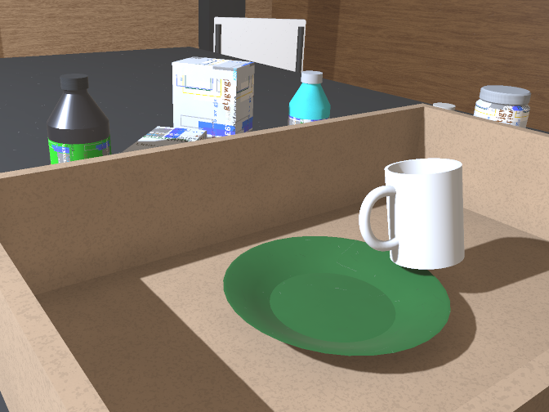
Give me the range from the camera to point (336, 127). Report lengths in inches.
26.5 inches

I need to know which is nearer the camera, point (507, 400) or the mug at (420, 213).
point (507, 400)

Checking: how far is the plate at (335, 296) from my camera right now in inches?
20.6 inches

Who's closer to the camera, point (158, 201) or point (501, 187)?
point (158, 201)

